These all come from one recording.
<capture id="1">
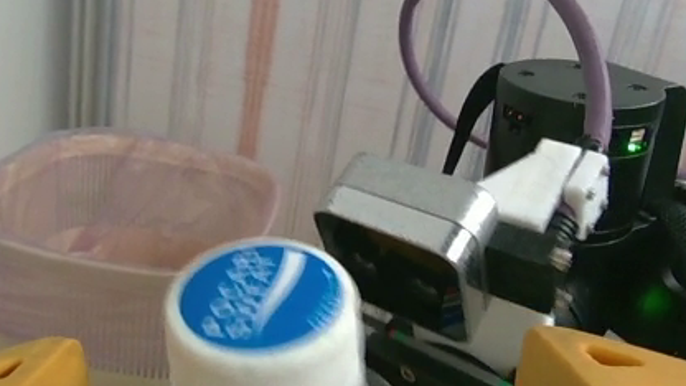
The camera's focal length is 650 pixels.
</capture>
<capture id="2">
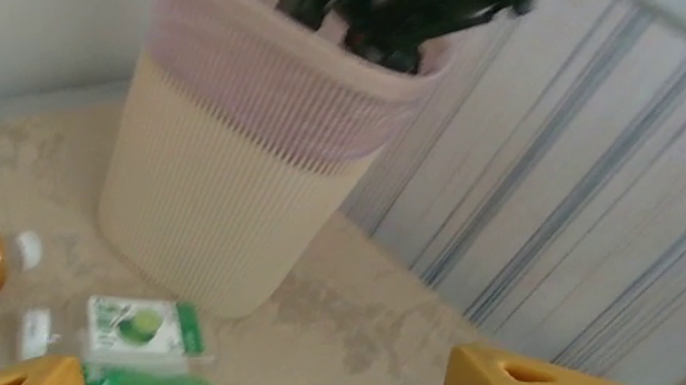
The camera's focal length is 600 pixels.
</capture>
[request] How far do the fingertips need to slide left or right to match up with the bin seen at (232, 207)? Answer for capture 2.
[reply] The horizontal offset in the image from the tool tip to the bin seen at (232, 207) is 0.022 meters left.
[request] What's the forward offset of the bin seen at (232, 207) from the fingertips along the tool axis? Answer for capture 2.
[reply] The gripper's remaining advance to be level with the bin seen at (232, 207) is 0.366 meters.
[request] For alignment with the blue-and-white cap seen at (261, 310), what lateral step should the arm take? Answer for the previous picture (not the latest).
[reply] The TCP must translate sideways to align with the blue-and-white cap seen at (261, 310), by 0.005 meters left.
